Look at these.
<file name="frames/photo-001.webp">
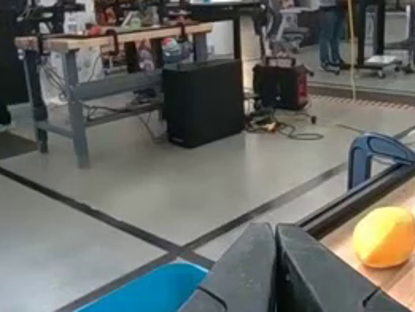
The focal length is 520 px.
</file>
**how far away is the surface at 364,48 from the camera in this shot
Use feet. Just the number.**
19.3

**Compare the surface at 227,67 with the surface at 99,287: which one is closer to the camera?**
surface at 99,287

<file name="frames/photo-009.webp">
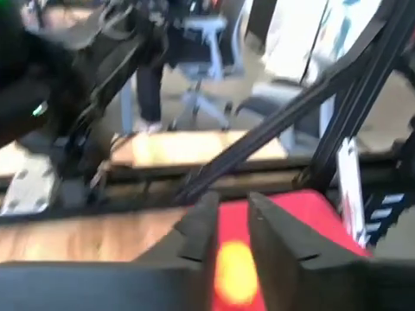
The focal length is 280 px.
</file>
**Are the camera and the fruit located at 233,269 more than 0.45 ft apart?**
Yes.

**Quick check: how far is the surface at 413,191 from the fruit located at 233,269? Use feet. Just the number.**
1.4

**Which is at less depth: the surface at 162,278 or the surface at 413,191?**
surface at 162,278

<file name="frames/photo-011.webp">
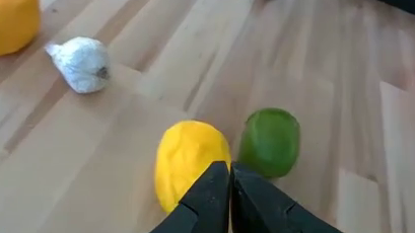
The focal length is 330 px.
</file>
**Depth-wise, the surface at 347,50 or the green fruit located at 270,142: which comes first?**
green fruit located at 270,142

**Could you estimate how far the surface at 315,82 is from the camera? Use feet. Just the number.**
1.1

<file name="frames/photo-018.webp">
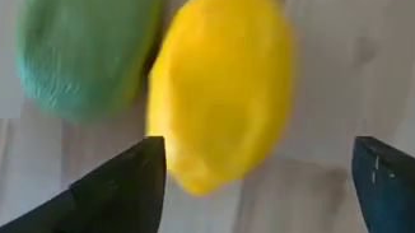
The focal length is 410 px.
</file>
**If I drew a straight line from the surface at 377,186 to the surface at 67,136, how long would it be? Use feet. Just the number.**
0.4

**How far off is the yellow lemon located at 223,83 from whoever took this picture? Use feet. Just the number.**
0.4

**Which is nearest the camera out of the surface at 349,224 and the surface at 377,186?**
surface at 377,186

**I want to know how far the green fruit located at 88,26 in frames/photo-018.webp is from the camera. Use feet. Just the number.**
0.4

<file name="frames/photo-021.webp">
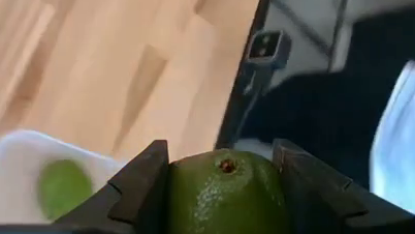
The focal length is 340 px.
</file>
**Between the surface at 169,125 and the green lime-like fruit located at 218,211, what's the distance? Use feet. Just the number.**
1.0

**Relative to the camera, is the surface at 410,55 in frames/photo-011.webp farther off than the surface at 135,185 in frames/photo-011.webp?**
Yes.

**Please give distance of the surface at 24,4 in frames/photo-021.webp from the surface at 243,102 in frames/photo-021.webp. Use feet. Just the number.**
0.9

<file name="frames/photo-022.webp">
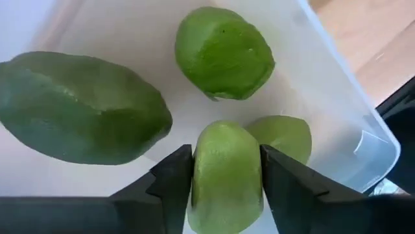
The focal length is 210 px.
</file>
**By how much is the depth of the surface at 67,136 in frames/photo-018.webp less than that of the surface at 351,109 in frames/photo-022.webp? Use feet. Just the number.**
0.1

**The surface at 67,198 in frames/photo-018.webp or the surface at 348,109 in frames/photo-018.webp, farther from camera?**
surface at 348,109 in frames/photo-018.webp

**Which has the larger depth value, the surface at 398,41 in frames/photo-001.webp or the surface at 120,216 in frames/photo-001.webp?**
surface at 398,41 in frames/photo-001.webp

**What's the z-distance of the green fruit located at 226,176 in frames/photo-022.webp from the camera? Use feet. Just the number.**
0.3

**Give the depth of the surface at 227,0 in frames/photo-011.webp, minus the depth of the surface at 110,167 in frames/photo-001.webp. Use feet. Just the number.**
-10.5

